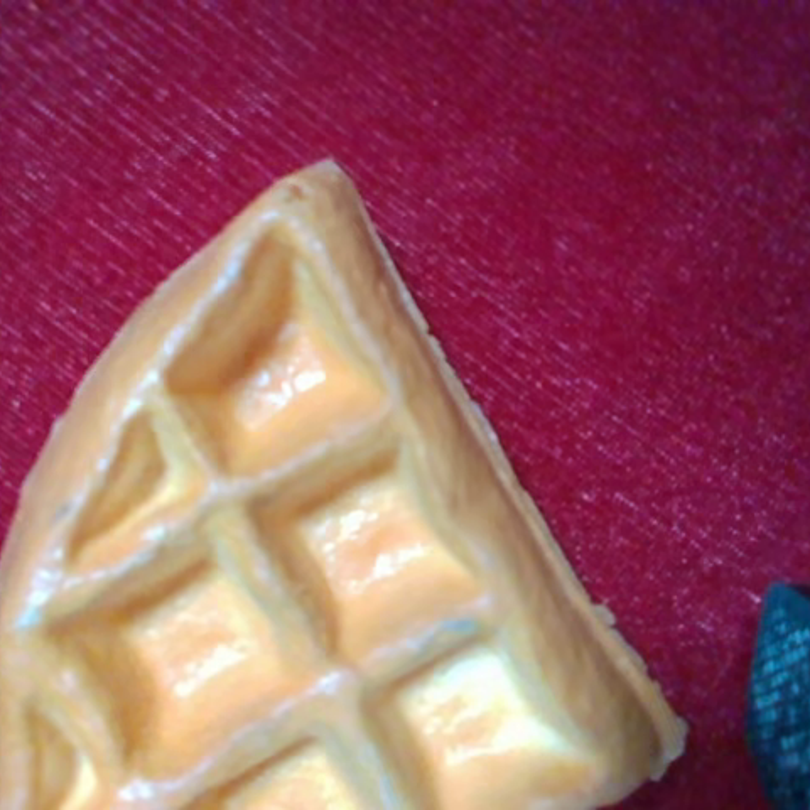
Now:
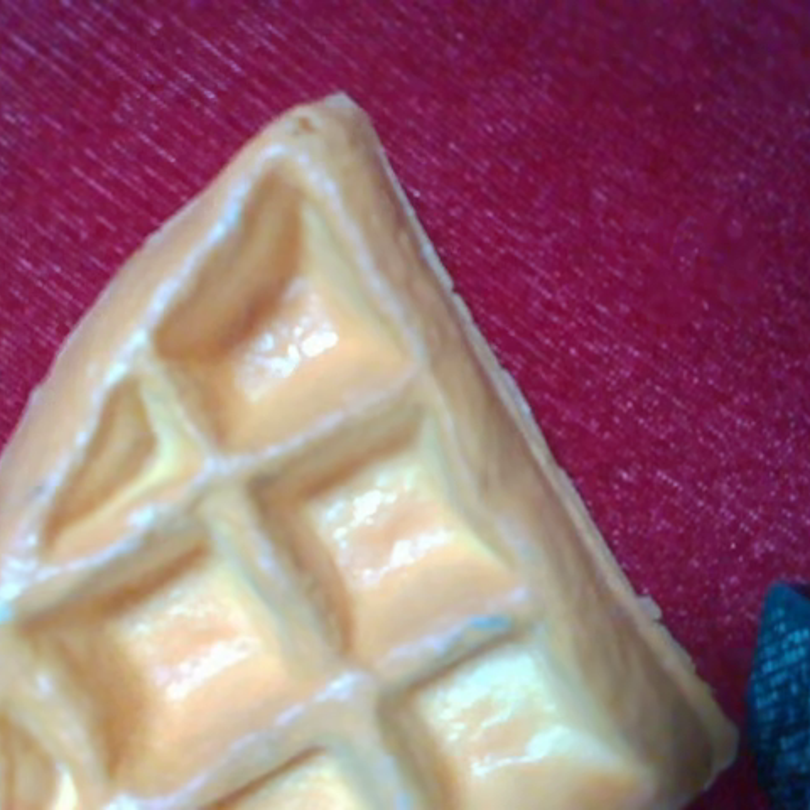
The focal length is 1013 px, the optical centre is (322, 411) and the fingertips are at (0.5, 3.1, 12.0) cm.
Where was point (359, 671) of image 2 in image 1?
[344, 669]
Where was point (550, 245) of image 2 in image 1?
[518, 289]
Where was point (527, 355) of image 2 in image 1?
[497, 388]
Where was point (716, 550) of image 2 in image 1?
[669, 565]
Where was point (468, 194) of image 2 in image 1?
[443, 244]
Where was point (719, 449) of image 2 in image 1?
[671, 473]
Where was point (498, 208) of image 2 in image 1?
[471, 256]
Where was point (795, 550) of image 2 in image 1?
[741, 565]
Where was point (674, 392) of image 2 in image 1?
[629, 421]
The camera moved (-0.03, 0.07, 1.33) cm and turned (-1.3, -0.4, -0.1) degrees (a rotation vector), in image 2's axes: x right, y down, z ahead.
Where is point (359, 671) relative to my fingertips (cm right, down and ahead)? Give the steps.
Same point in image 1: (344, 669)
Lens distortion: small
Without the rotation = (344, 669) rotated by (1.3, 0.4, 0.1) degrees = (351, 645)
Disparity in y = 645 − 671 = -26 px
Pixels from centre = 645 − 411 = 234 px
Depth = (focal length × move down − pixels from centre × move ahead) / disparity = (1013 × 0.07 − 234 × 1.33) / (-26) = (70.91 − 311.22) / (-26) = -240.31 / (-26) = 9.2 cm
Right of the camera = (x − centre x) × depth / focal length = (359 − 322) × 9.2 / 1013 = 0.3 cm
Down from the camera = (y − centre y) × depth / focal length = (671 − 411) × 9.2 / 1013 = 2.4 cm
Offset = (right, down, depth) − fingertips = (0.3, 2.4, 9.2) − (0.5, 3.1, 12.0) = (-0.2, -0.7, -2.8) cm
Is that point where the fingertips would close? maybe
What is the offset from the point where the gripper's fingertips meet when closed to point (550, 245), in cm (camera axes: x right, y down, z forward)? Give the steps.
Same point in image 1: (518, 289)
Lens distortion: small
Without the rotation = (518, 289) rotated by (1.3, 0.4, 0.1) degrees = (526, 266)
Disparity in x = 526 − 550 = -24 px
Pixels from centre = 526 − 322 = 204 px
Depth = (focal length × move right − pixels from centre × move ahead) / disparity = (1013 × (-0.03) − 204 × 1.33) / (-24) = (-30.39 − 271.32) / (-24) = -301.71 / (-24) = 12.6 cm
Right of the camera = (x − centre x) × depth / focal length = (550 − 322) × 12.6 / 1013 = 2.8 cm
Down from the camera = (y − centre y) × depth / focal length = (245 − 411) × 12.6 / 1013 = -2.1 cm
Offset = (right, down, depth) − fingertips = (2.8, -2.1, 12.6) − (0.5, 3.1, 12.0) = (2.3, -5.2, 0.6) cm
Is that point where the fingertips would close? no
